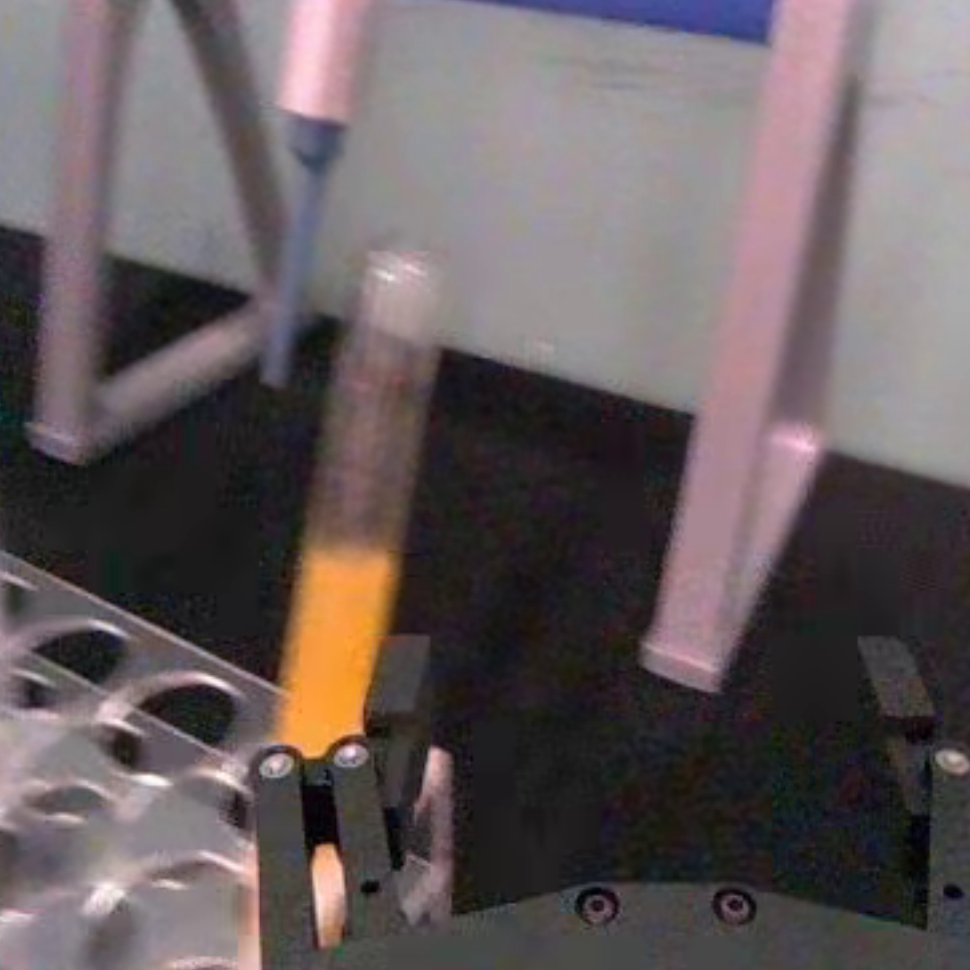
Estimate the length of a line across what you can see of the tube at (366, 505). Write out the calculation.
Real size ~ 1.9 cm
Edge pixels: (312, 495), (406, 513)
Size in pixels = sqrt((406 - 312)**2 + (513 - 495)**2) = 96 px
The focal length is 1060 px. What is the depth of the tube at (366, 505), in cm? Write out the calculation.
Depth = focal length * real size / size in pixels = 1060 * 1.9 / 96 = 21.0 cm
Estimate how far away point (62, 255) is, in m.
0.42
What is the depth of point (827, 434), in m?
0.50
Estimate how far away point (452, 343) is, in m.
0.56
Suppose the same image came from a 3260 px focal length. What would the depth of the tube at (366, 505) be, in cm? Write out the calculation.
Depth = focal length * real size / size in pixels = 3260 * 1.9 / 96 = 64.5 cm
